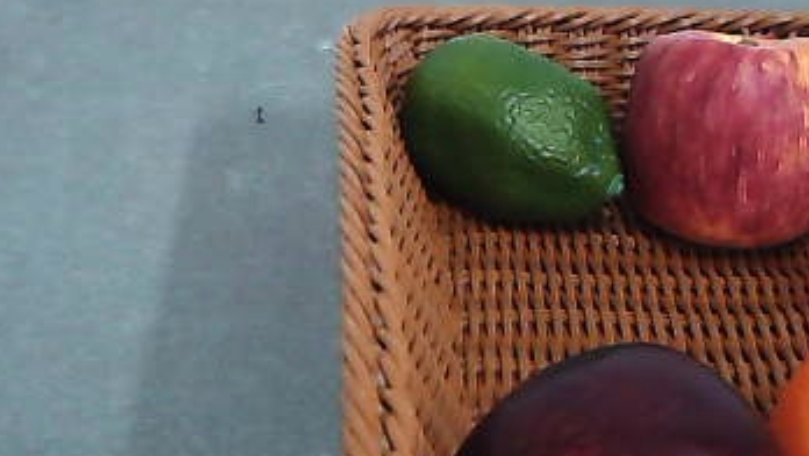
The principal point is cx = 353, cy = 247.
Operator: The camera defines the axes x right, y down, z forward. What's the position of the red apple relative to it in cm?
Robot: 11.8, -3.4, 32.6
